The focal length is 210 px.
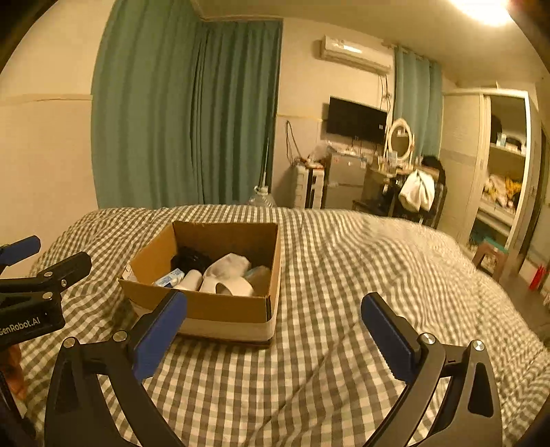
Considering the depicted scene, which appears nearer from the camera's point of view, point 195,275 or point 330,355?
point 330,355

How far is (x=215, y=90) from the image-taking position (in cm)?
170.6

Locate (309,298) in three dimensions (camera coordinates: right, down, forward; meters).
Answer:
(0.064, 0.116, 0.329)

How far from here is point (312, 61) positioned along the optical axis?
1578 millimetres

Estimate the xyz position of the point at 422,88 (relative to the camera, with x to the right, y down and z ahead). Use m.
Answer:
(1.582, -1.456, 1.389)

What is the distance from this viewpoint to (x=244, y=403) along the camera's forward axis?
0.563ft

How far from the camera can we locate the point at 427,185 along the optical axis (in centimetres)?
106.1

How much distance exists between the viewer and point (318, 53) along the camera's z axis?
1.532 metres

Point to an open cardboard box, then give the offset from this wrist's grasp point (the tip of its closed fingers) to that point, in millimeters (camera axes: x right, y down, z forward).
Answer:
[220, 306], offset (-55, 48, 81)

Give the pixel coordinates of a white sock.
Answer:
[229, 265]

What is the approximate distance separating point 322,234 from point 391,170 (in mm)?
1765

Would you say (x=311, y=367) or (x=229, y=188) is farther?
(x=229, y=188)

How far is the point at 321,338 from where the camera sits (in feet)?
0.825

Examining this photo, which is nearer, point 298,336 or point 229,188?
point 298,336

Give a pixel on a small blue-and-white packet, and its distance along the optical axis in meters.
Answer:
(168, 277), 0.309 meters

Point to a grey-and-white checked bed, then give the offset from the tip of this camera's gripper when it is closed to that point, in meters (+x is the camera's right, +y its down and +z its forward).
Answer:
(361,282), offset (0.153, 0.057, 0.197)

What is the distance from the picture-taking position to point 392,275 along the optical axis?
0.313 meters

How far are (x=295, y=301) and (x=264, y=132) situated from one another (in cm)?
187.2

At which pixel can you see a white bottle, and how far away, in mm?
(191, 279), 332 mm

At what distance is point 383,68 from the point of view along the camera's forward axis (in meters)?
1.414

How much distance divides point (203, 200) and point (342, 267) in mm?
1992

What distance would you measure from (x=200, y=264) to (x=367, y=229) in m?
0.437
